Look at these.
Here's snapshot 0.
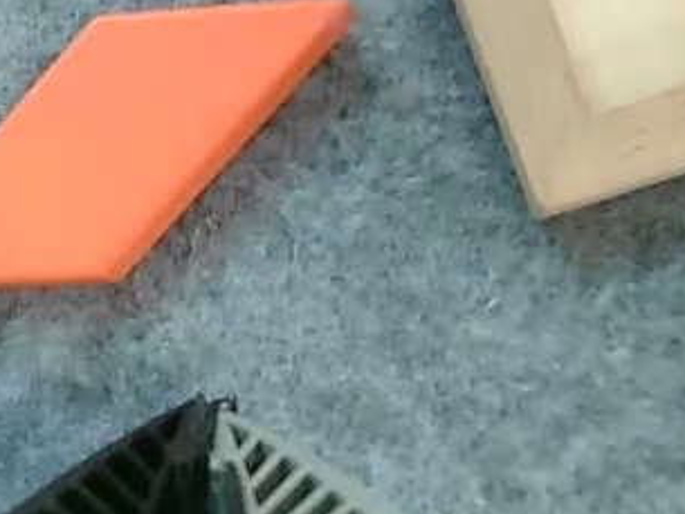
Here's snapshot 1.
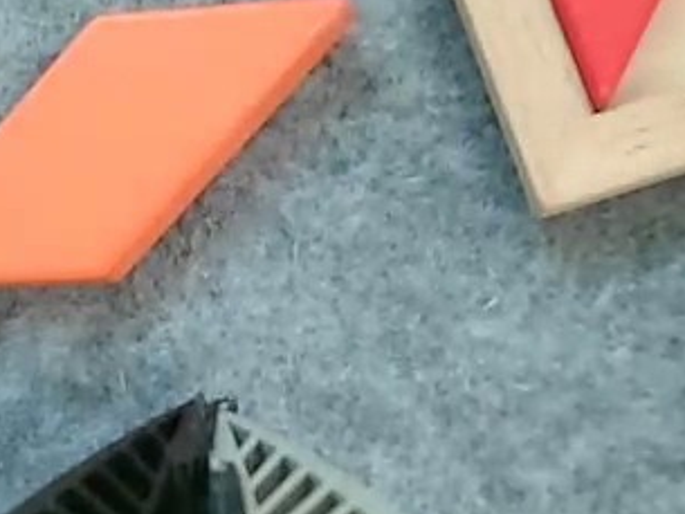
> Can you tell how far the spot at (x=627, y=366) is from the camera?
13 centimetres
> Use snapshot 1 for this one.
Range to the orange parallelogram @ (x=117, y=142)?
13 centimetres
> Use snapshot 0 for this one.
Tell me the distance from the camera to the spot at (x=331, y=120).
14 centimetres
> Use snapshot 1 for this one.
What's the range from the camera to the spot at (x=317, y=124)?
14 centimetres
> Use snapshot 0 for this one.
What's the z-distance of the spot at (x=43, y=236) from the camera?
13 centimetres
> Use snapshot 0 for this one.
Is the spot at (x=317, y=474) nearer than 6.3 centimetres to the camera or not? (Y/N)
N
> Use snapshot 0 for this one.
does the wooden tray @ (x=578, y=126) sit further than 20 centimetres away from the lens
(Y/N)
N
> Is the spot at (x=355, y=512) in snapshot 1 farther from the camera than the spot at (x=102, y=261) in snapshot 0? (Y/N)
N
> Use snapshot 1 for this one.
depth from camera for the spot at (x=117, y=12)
14 centimetres
